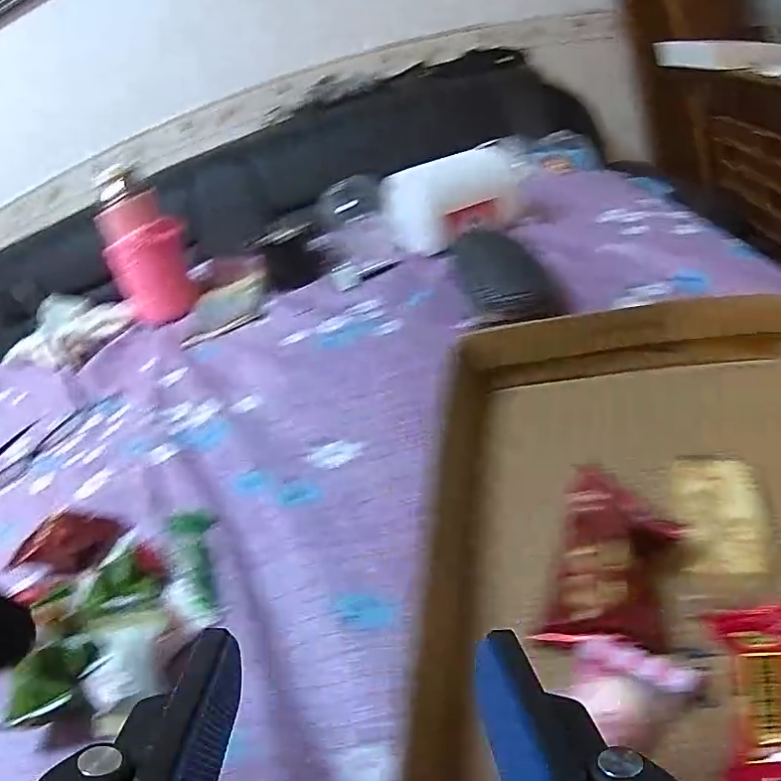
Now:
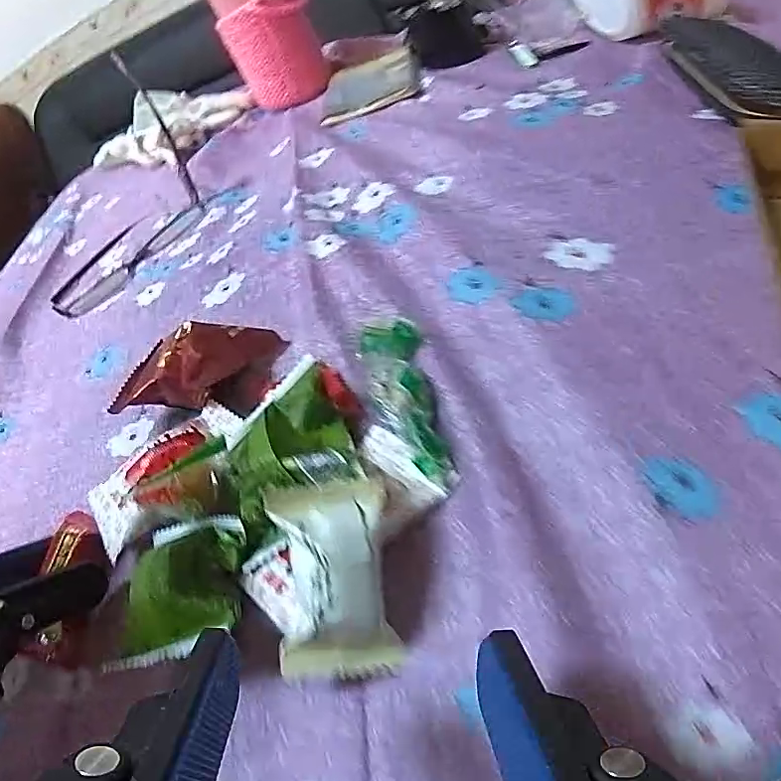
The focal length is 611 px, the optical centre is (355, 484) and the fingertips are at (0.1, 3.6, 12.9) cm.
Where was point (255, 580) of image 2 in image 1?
[89, 678]
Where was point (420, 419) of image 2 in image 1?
[202, 575]
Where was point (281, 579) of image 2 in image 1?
[106, 676]
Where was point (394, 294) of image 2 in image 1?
[202, 490]
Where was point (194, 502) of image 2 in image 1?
[54, 627]
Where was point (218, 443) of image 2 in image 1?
[68, 589]
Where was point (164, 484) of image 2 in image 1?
[36, 614]
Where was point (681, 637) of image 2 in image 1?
[346, 705]
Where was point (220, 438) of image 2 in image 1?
[72, 587]
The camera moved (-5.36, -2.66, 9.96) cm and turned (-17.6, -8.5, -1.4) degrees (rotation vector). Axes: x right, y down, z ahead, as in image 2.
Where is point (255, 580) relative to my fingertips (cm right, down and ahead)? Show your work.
Match in image 1: (89, 678)
Lens distortion: too large to triangulate
Depth ≈ 19.2 cm
Right of the camera = (x − centre x) × depth ÷ focal length = (255 − 355) × 19.2 ÷ 611 = -3.1 cm
Down from the camera = (y − centre y) × depth ÷ focal length = (580 − 484) × 19.2 ÷ 611 = 3.0 cm
From the fingertips = (right, down, depth) − fingertips = (-3.1, 3.0, 19.2) − (0.1, 3.6, 12.9) = (-3.2, -0.6, 6.3) cm
Would closing now pinch that exact spot? no
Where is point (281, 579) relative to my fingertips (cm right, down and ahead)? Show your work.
Match in image 1: (106, 676)
Lens distortion: too large to triangulate
Depth ≈ 18.5 cm
Right of the camera = (x − centre x) × depth ÷ focal length = (281 − 355) × 18.5 ÷ 611 = -2.2 cm
Down from the camera = (y − centre y) × depth ÷ focal length = (579 − 484) × 18.5 ÷ 611 = 2.9 cm
From the fingertips = (right, down, depth) − fingertips = (-2.2, 2.9, 18.5) − (0.1, 3.6, 12.9) = (-2.3, -0.7, 5.6) cm
Would closing now pinch that exact spot? no
